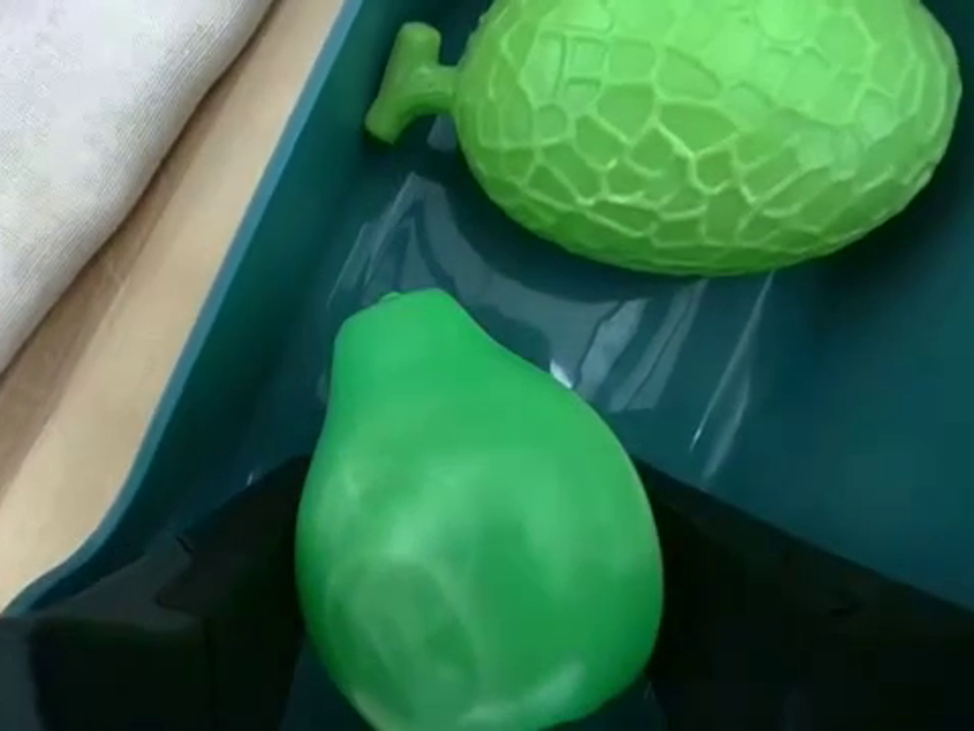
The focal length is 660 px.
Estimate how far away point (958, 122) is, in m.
0.10
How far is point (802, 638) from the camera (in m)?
0.06
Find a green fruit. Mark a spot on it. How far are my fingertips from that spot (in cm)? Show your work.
Where the fingertips would meet: at (459, 480), depth ≈ 10.9 cm
Green fruit: at (701, 135), depth ≈ 8.3 cm
Forward = object depth - fingertip depth = 8.3 - 10.9 = -2.6 cm
Right of the fingertips ≈ 2.8 cm
Down from the fingertips ≈ -4.8 cm
Distance = √(forward² + right² + down²) = √((-2.6)² + 2.8² + (-4.8)²) = 6.1 cm
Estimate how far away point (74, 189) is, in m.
0.12
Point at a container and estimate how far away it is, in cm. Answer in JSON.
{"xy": [822, 384], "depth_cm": 10.9}
